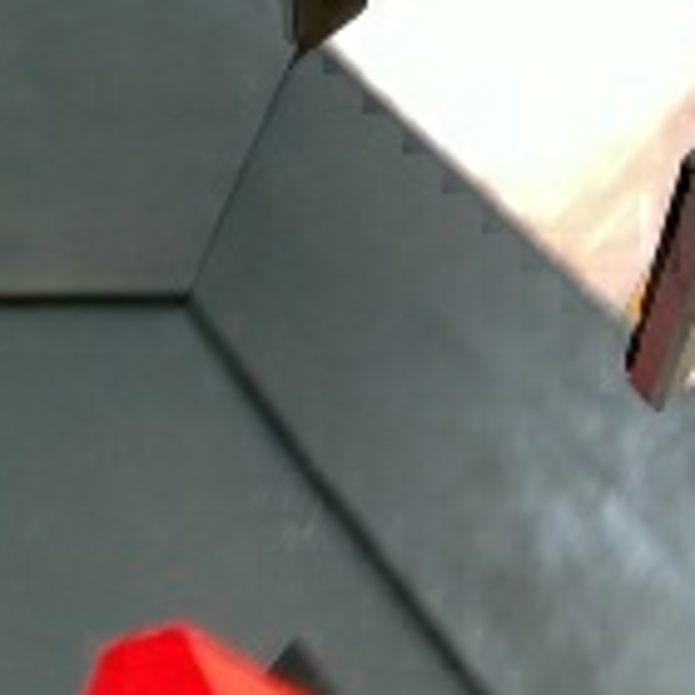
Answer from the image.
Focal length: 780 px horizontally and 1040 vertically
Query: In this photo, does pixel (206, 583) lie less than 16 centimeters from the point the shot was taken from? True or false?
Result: false
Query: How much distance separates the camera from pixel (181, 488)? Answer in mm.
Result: roughly 444 millimeters
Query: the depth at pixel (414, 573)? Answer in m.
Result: roughly 0.463 meters
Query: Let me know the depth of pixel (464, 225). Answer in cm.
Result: roughly 56.3 centimeters
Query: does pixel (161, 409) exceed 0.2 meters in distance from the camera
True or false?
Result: true
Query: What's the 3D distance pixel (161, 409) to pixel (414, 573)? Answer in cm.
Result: roughly 17.0 centimeters
